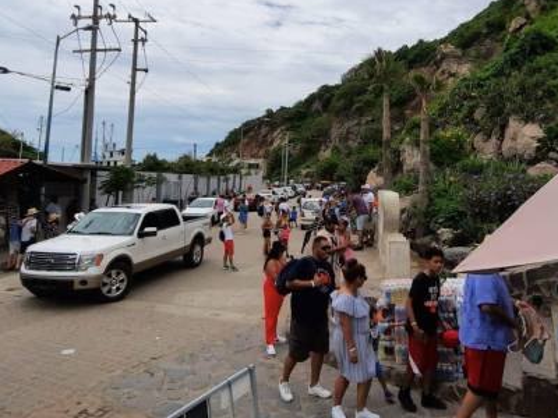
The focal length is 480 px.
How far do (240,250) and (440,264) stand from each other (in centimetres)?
1279

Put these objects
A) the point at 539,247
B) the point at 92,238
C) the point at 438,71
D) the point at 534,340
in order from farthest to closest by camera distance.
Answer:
1. the point at 438,71
2. the point at 92,238
3. the point at 534,340
4. the point at 539,247

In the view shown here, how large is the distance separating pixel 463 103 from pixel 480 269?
25.2m

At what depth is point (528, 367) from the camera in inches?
180

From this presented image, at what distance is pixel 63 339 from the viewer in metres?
7.51

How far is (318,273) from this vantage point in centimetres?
482

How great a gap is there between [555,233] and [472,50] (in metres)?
49.9

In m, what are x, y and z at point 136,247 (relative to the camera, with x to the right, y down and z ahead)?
(-2.92, 0.79, 10.37)

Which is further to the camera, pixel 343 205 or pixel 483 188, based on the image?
pixel 343 205

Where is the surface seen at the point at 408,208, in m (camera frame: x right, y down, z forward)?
(3.97, -0.02, 14.31)

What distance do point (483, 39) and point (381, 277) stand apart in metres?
43.3

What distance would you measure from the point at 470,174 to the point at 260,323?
30.6 feet

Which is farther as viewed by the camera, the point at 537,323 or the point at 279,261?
the point at 279,261

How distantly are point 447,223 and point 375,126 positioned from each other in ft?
177

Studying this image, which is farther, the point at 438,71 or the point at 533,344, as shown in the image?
the point at 438,71

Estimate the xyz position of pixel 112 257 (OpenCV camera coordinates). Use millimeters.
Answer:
(-3145, 914, 9622)

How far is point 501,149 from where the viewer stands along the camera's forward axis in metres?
18.4

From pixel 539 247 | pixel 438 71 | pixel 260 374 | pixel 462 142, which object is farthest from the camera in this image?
pixel 438 71

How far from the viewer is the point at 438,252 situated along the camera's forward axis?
174 inches

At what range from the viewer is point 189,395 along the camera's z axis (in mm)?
5446

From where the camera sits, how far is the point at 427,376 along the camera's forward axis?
465cm

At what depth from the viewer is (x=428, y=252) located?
175 inches

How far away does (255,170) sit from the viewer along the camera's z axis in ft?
239
